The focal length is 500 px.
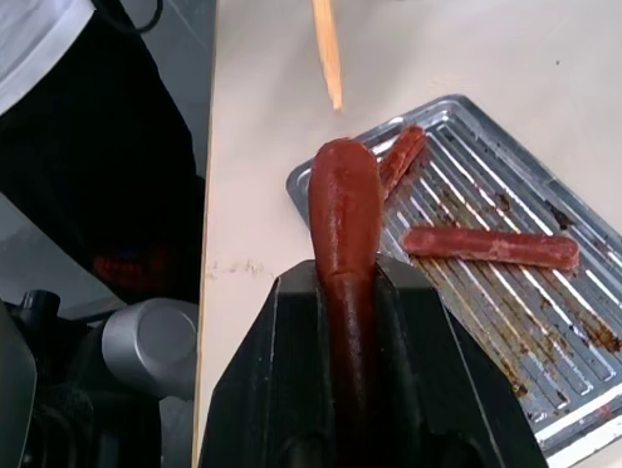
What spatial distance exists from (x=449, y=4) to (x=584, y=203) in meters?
0.210

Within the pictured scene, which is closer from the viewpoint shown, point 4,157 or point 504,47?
point 504,47

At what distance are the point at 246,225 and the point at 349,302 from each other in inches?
10.22

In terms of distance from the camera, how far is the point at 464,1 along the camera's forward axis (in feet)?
1.262

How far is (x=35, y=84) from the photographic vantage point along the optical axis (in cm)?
54.4

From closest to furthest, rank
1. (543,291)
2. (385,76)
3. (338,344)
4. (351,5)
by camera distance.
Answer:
(338,344) → (543,291) → (385,76) → (351,5)

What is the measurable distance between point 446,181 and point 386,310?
9.46 inches

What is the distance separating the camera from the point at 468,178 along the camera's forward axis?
297 mm

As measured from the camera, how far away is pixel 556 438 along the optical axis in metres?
0.218

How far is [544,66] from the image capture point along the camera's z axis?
0.328 meters

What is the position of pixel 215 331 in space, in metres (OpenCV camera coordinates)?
(-0.057, 0.058, 0.298)

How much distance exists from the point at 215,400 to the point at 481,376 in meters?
0.035

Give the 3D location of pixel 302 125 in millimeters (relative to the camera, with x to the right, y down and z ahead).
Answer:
(-6, -81, 369)

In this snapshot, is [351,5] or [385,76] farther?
[351,5]

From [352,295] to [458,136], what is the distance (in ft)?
0.842

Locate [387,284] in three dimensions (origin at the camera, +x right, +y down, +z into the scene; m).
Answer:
(0.012, 0.008, 0.081)

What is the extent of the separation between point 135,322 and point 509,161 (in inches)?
13.29

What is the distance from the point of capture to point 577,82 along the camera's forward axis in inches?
12.31

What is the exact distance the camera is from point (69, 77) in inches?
22.35

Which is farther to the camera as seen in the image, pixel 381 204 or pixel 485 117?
pixel 485 117

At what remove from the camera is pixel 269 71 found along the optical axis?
41.2 centimetres

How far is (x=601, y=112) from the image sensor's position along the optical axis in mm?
296

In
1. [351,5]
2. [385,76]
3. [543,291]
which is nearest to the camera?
[543,291]
